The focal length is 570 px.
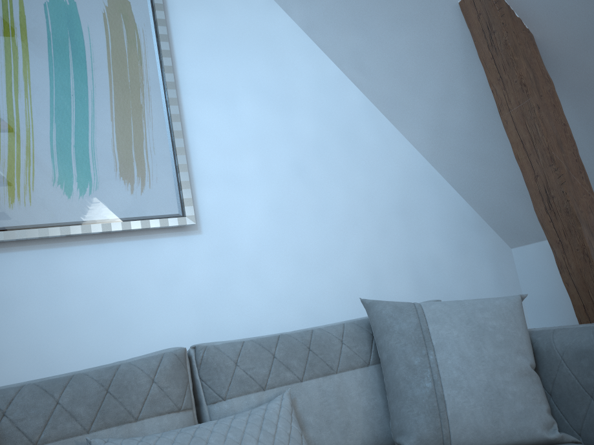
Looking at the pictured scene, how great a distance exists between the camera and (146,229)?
7.37 ft

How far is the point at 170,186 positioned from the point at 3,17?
880 mm

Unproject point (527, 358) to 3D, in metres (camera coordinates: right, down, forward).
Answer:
(0.66, 0.39, 1.64)

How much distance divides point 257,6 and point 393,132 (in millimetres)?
905

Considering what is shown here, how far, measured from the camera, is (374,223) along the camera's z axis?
108 inches

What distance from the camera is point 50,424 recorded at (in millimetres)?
1366

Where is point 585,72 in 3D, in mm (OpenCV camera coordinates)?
(1073, -557, 2125)

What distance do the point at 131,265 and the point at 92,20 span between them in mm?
1005

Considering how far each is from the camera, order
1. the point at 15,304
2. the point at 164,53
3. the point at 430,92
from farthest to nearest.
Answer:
the point at 430,92
the point at 164,53
the point at 15,304

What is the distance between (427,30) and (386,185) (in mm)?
762

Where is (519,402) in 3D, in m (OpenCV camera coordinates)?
(0.60, 0.49, 1.55)

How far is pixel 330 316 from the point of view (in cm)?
251

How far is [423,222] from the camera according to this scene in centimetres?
286

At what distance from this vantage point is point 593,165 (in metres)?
2.40

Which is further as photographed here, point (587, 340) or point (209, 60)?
point (209, 60)

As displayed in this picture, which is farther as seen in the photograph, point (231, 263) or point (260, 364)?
point (231, 263)

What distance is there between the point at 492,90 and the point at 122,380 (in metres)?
1.66

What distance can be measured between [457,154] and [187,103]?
1317mm

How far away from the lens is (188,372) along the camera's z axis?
160 centimetres

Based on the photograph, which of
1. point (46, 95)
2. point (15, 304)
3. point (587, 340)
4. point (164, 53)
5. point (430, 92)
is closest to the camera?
point (587, 340)

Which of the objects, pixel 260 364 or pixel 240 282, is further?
pixel 240 282

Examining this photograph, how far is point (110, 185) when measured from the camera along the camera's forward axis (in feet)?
7.18

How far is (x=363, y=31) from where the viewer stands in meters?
2.60
